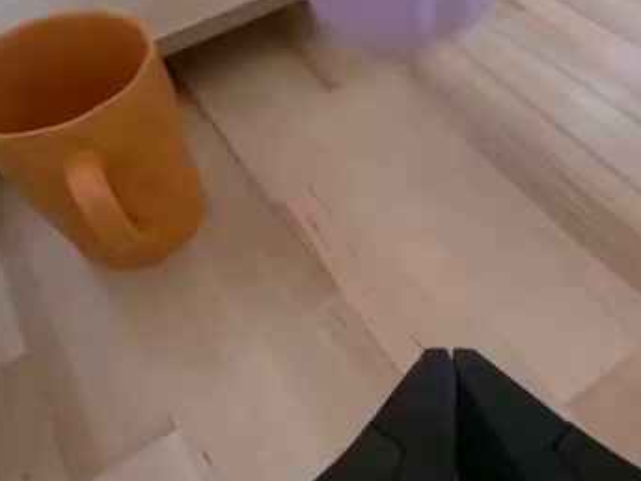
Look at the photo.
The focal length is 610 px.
The distance from the camera to the handle @ (x=97, y=202) is 24 cm.
The orange mug @ (x=60, y=90) has a width of 8 cm.
The depth of the orange mug @ (x=60, y=90) is 29 cm.
The direct distance between the orange mug @ (x=60, y=90) and the handle @ (x=97, y=202) works out to 9 cm.
